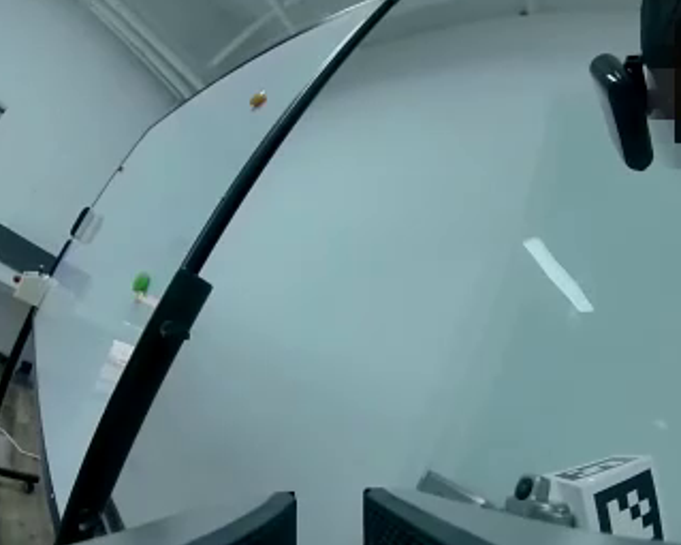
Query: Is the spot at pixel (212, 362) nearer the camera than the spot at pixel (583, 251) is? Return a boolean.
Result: False
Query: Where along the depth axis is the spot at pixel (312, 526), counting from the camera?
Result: ~66.0cm.
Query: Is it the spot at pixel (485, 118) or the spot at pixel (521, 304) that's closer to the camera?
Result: The spot at pixel (521, 304).
